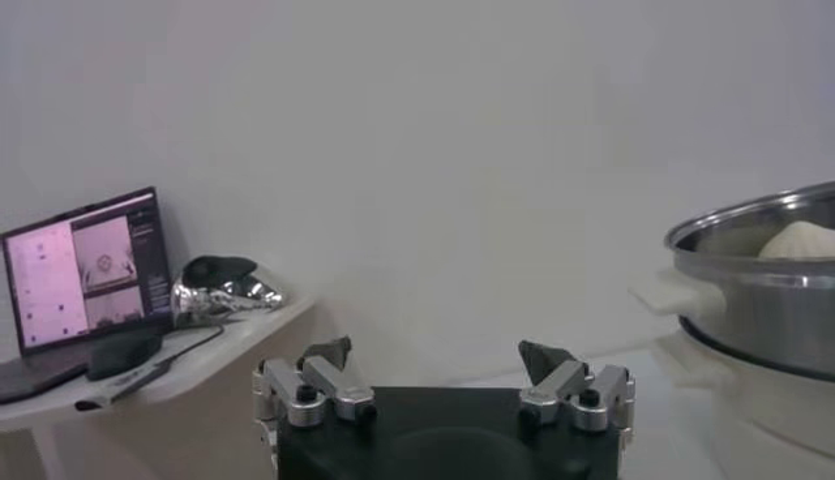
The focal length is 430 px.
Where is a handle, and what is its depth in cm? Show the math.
Location: (671, 292)
Opposite edges: (629, 287), (723, 297)
Size in the image = √((723 − 629)² + (297 − 287)²) = 95 px
Actual size ≈ 7.2 cm
Depth = focal length × actual size ÷ size in the image = 430 × 7.2 ÷ 95 = 32.6 cm
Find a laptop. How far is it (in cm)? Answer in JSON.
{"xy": [85, 258], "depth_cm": 79.6}
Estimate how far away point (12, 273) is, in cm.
83.9
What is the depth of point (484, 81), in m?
0.664
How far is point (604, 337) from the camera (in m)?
0.676
